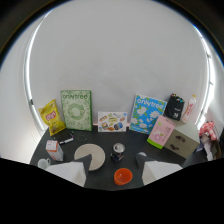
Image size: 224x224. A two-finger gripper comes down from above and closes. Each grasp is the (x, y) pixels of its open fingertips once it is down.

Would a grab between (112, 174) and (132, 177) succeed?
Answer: Yes

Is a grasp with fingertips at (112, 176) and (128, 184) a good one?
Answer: Yes

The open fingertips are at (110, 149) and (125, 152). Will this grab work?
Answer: Yes

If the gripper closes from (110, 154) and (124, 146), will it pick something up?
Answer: Yes

